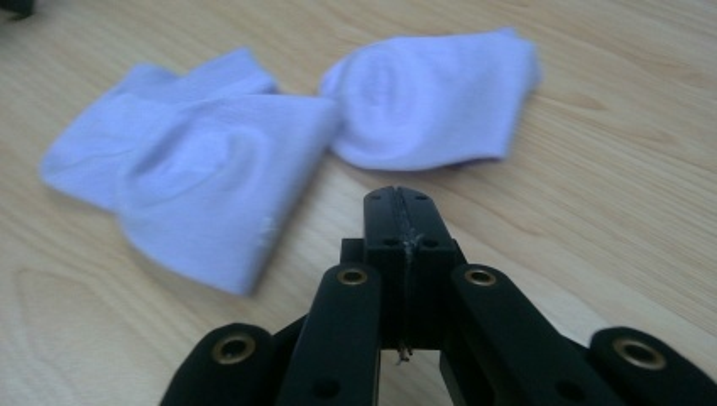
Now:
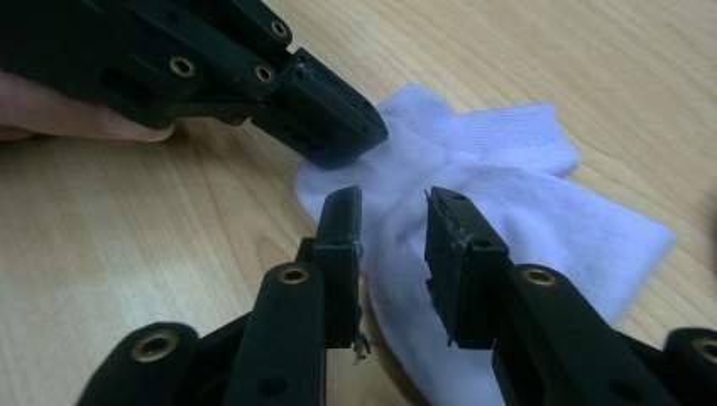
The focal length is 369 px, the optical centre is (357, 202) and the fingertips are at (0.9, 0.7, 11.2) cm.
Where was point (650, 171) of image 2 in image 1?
[286, 73]
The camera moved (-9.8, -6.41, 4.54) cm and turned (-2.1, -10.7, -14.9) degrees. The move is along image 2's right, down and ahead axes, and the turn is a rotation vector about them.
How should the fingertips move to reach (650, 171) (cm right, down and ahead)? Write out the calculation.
Match in image 1: (286, 73)
Lens distortion: small
Without the rotation = (286, 73) rotated by (2.1, 10.7, 14.9) degrees = (392, 54)
Shift in x = 392 − 650 = -258 px
Pixels from centre = 392 − 357 = 35 px
Depth = (focal length × move right − pixels from centre × move ahead) / shift = (369 × (-9.8) − 35 × 4.54) / (-258) = (-3616.2 − 158.9) / (-258) = -3775.1 / (-258) = 14.6 cm
Right of the camera = (x − centre x) × depth / focal length = (650 − 357) × 14.6 / 369 = 11.6 cm
Down from the camera = (y − centre y) × depth / focal length = (171 − 202) × 14.6 / 369 = -1.2 cm
From the fingertips = (right, down, depth) − fingertips = (11.6, -1.2, 14.6) − (0.9, 0.7, 11.2) = (10.7, -1.9, 3.4) cm
Is that point where the fingertips would close? no
